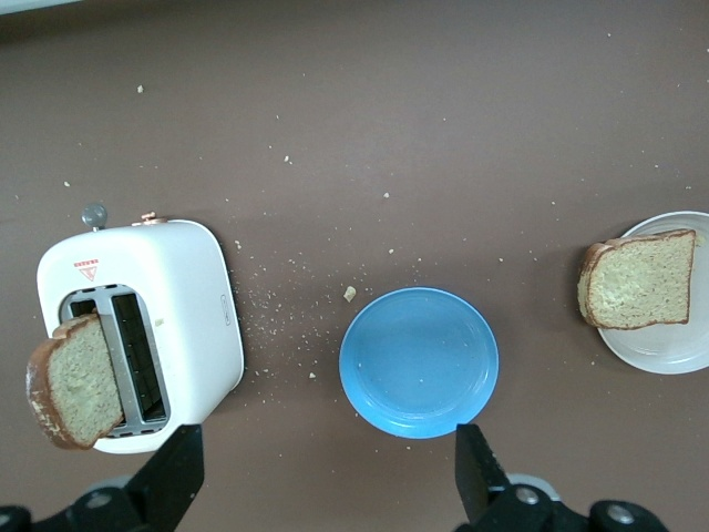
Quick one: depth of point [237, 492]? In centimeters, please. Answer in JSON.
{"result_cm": 60.2}
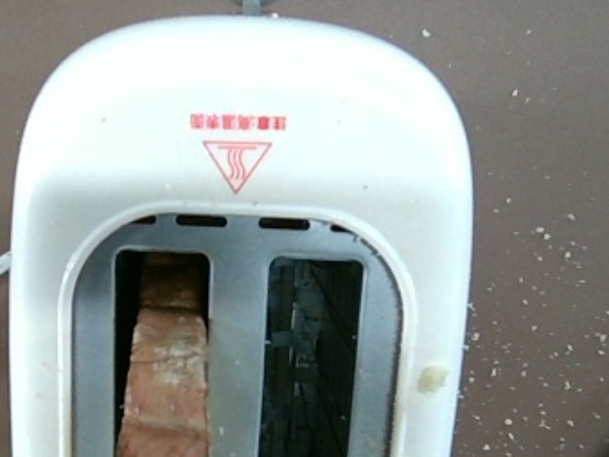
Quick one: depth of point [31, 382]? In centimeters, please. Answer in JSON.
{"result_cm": 18.2}
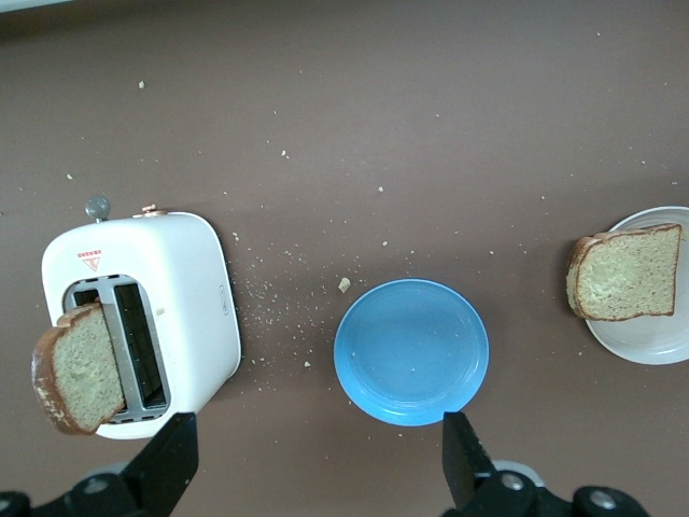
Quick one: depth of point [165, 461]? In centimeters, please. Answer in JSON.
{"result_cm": 12.3}
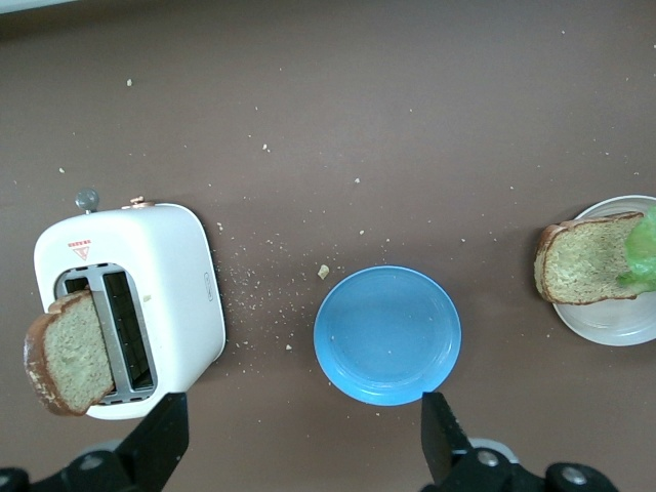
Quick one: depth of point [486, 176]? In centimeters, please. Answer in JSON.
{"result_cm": 51.9}
